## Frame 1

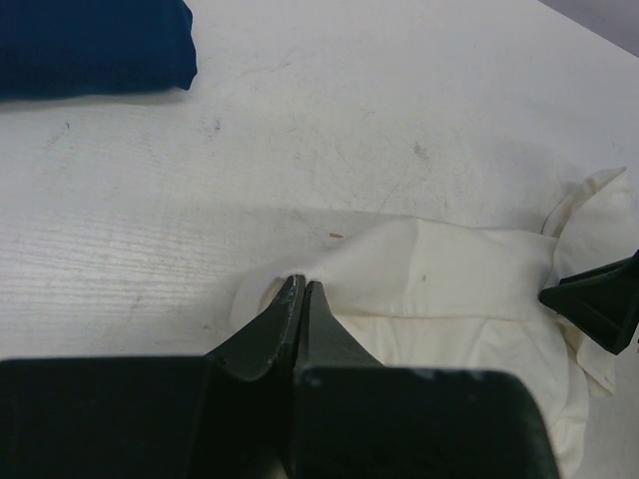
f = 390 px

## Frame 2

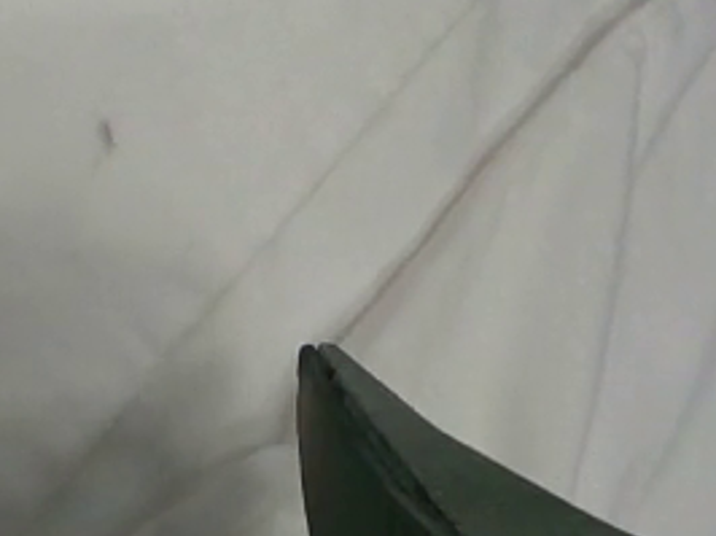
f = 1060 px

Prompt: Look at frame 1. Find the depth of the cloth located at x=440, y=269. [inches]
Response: 13.5 in

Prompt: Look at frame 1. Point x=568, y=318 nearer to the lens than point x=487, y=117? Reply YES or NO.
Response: YES

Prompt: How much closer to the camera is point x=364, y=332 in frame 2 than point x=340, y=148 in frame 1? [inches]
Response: 5.6 in

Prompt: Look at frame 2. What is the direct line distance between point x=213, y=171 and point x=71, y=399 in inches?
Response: 1.7 in

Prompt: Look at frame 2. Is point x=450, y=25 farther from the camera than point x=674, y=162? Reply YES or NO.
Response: NO

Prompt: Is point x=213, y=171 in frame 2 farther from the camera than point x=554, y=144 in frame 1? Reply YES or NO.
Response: NO

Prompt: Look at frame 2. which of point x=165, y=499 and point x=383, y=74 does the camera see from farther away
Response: point x=383, y=74

